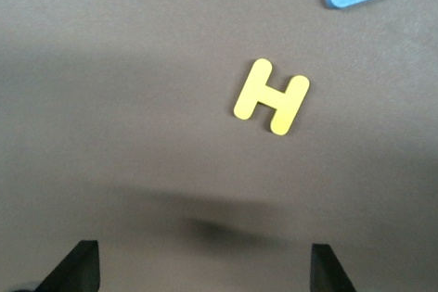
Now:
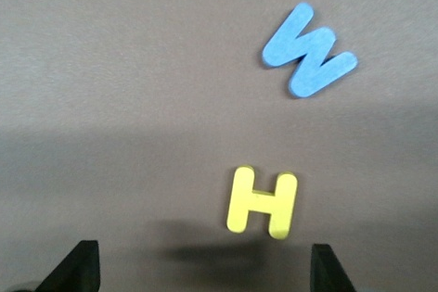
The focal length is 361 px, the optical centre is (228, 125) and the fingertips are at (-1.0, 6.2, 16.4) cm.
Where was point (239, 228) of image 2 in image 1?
[245, 116]
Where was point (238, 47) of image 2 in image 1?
out of view
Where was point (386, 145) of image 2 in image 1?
[398, 75]
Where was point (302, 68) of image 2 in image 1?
out of view
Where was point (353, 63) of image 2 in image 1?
out of view
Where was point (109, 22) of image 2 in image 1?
out of view
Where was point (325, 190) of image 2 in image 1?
[331, 103]
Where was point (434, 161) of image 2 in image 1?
[436, 102]
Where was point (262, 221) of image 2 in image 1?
[267, 114]
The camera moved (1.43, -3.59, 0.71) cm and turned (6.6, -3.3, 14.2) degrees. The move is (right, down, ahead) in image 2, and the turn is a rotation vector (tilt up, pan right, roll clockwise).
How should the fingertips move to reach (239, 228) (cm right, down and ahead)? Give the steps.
In image 1: (245, 116)
Lens distortion: small
Corrected for the turn = (245, 116) rotated by (-6.6, 3.3, -14.2) degrees = (268, 151)
Parallax in y = 151 − 228 = -77 px
Pixels from centre = 151 − 125 = 26 px
Depth = (focal length × move down − pixels from centre × move ahead) / parallax = (361 × (-3.59) − 26 × 0.71) / (-77) = (-1295.99 − 18.46) / (-77) = -1314.45 / (-77) = 17.1 cm
Right of the camera = (x − centre x) × depth / focal length = (239 − 228) × 17.1 / 361 = 0.5 cm
Down from the camera = (y − centre y) × depth / focal length = (228 − 125) × 17.1 / 361 = 4.9 cm
Offset = (right, down, depth) − fingertips = (0.5, 4.9, 17.1) − (-1.0, 6.2, 16.4) = (1.5, -1.3, 0.7) cm
Between the fingers? maybe
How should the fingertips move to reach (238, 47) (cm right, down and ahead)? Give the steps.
In image 1: out of view, so can't triangulate
Estimated depth ≈ 17.2 cm
Right of the camera = (x − centre x) × depth / focal length = (238 − 228) × 17.2 / 361 = 0.5 cm
Down from the camera = (y − centre y) × depth / focal length = (47 − 125) × 17.2 / 361 = -3.7 cm
Offset = (right, down, depth) − fingertips = (0.5, -3.7, 17.2) − (-1.0, 6.2, 16.4) = (1.5, -9.9, 0.8) cm
Between the fingers? no
